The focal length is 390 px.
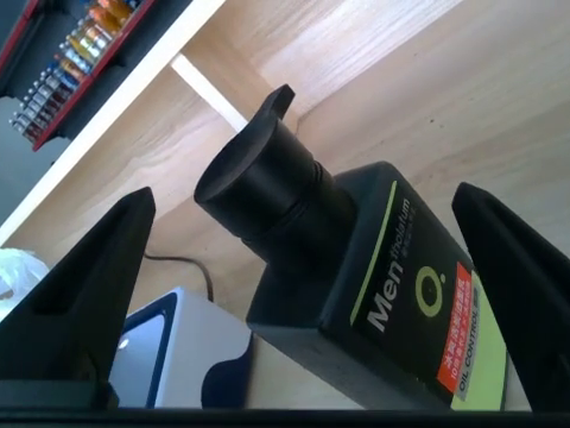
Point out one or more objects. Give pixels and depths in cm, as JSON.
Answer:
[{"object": "black bottle", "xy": [375, 285], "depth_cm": 9.8}]

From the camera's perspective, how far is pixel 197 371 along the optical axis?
21.9 cm

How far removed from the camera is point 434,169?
0.854ft

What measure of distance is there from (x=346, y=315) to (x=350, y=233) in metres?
0.02

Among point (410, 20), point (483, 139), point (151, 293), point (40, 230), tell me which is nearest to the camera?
point (483, 139)

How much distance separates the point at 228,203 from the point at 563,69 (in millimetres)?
246

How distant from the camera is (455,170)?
24.6 cm

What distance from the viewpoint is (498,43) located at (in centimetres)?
30.0

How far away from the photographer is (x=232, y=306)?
324mm

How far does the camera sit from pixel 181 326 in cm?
22.5

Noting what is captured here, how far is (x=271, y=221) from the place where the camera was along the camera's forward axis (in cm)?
9.7

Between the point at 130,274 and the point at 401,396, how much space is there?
0.260 feet

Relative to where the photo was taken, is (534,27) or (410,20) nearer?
(534,27)

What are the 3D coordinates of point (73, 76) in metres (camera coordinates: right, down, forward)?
(-1.106, -0.717, 1.981)

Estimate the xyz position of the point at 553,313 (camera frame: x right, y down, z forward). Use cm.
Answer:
(5.3, 2.0, 7.6)

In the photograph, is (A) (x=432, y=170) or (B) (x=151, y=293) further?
(B) (x=151, y=293)

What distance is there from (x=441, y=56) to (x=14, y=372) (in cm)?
37.4

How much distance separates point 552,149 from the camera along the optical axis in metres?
0.20
